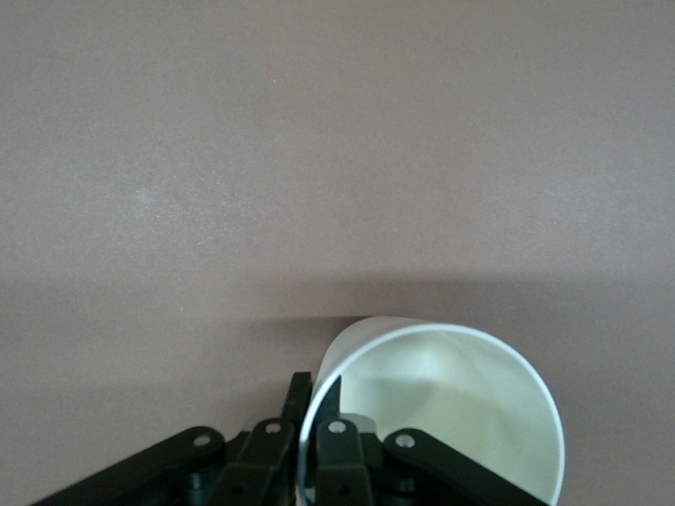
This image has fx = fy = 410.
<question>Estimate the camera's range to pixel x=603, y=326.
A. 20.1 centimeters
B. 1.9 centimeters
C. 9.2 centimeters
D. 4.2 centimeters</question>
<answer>A.</answer>
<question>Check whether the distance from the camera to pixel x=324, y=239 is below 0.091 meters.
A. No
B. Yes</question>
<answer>A.</answer>
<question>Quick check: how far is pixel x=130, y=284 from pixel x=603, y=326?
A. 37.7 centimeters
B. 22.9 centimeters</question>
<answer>B.</answer>
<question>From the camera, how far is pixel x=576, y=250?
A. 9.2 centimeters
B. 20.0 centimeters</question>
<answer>B.</answer>
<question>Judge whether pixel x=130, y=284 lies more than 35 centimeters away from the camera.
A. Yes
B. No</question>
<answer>B.</answer>
